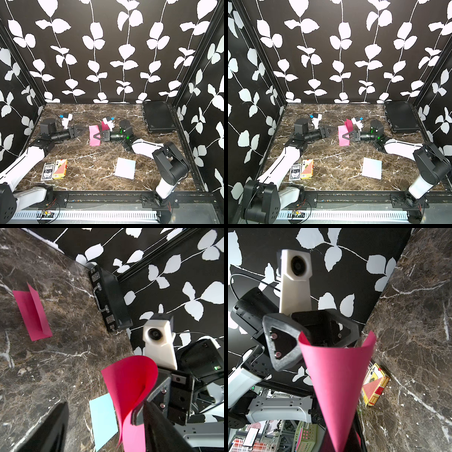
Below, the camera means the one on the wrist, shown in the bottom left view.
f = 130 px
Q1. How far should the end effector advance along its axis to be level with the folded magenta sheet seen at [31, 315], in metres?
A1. Something like 0.229 metres.

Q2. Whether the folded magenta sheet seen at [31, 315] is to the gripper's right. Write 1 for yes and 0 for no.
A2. 0

